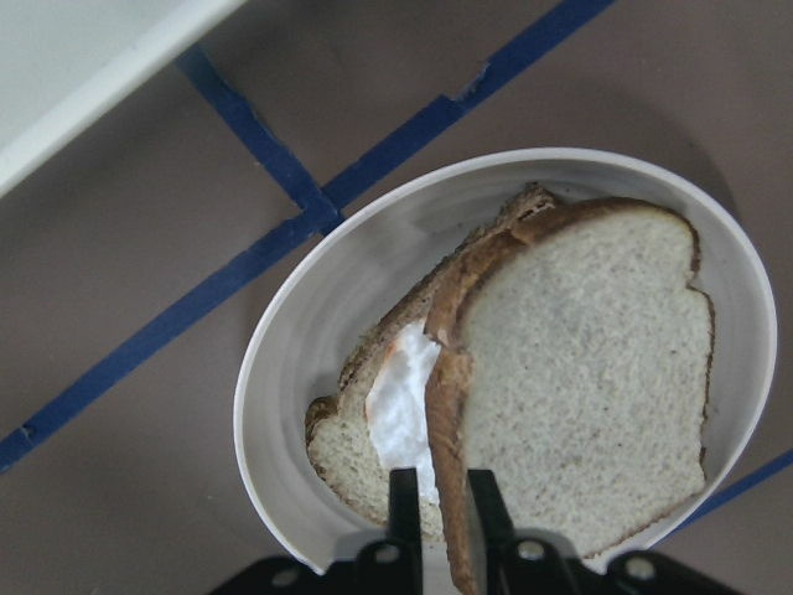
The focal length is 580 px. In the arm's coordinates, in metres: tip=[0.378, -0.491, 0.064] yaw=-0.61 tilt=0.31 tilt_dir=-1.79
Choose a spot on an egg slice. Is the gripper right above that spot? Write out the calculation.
Egg slice: pixel (384, 415)
Going straight down, the gripper lands at: (426, 450)
Gap right in the image ≈ -0.010 m
Gap up in the image ≈ -0.001 m
Image right, in the arm's axes = (cos(yaw), sin(yaw)) = (cos(-0.61), sin(-0.61)) = (0.820, -0.573)
Image up, in the arm's axes = (-sin(yaw), cos(yaw)) = (0.573, 0.820)
Move = gap right × image right + gap up × image up = -0.010 × (0.820, -0.573) + (-0.001) × (0.573, 0.820) = (-0.009, 0.005) m
Target = tip + move = (0.378, -0.491) + (-0.009, 0.005) = (0.369, -0.486) m
Length of the move = √((-0.009)² + 0.005²) = 0.010 m
Lined up (within 0.02 m)? 0.010 < 0.02, so yes
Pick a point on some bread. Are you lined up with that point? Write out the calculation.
Bread: pixel (582, 372)
Going straight down, the gripper lands at: (426, 450)
Gap right in the image ≈ 0.052 m
Gap up in the image ≈ 0.020 m
Image right, in the arm's axes = (cos(yaw), sin(yaw)) = (cos(-0.61), sin(-0.61)) = (0.820, -0.573)
Image up, in the arm's axes = (-sin(yaw), cos(yaw)) = (0.573, 0.820)
Move = gap right × image right + gap up × image up = 0.052 × (0.820, -0.573) + 0.020 × (0.573, 0.820) = (0.054, -0.013) m
Target = tip + move = (0.378, -0.491) + (0.054, -0.013) = (0.432, -0.504) m
Length of the move = √(0.054² + (-0.013)²) = 0.056 m
Lined up (within 0.02 m)? 0.056 ≥ 0.02, so no
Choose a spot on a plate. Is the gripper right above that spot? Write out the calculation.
Plate: pixel (291, 325)
Going straight down, the gripper lands at: (426, 450)
Gap right in the image ≈ -0.040 m
Gap up in the image ≈ 0.034 m
Image right, in the arm's axes = (cos(yaw), sin(yaw)) = (cos(-0.61), sin(-0.61)) = (0.820, -0.573)
Image up, in the arm's axes = (-sin(yaw), cos(yaw)) = (0.573, 0.820)
Move = gap right × image right + gap up × image up = -0.040 × (0.820, -0.573) + 0.034 × (0.573, 0.820) = (-0.013, 0.051) m
Target = tip + move = (0.378, -0.491) + (-0.013, 0.051) = (0.365, -0.440) m
Length of the move = √((-0.013)² + 0.051²) = 0.053 m
Lined up (within 0.02 m)? 0.053 ≥ 0.02, so no
